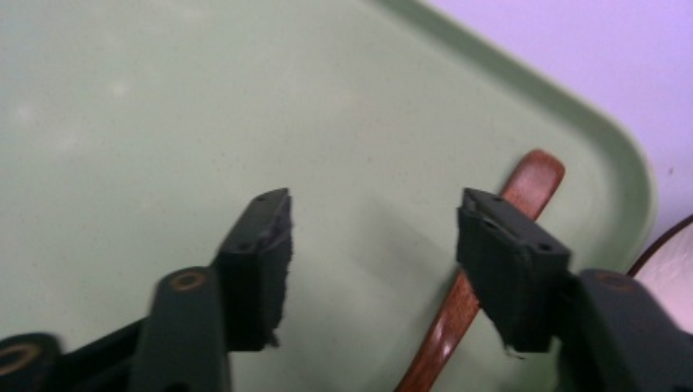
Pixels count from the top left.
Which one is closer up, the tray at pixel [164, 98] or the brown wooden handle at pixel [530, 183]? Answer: the brown wooden handle
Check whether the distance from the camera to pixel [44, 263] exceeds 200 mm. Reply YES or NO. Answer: NO
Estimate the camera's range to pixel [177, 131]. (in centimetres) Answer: about 15.0 cm
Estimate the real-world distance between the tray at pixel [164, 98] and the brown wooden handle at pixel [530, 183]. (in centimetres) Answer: about 15.5 cm
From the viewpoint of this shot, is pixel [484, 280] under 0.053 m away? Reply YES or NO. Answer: NO
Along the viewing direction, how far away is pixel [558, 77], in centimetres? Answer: about 15.4 cm
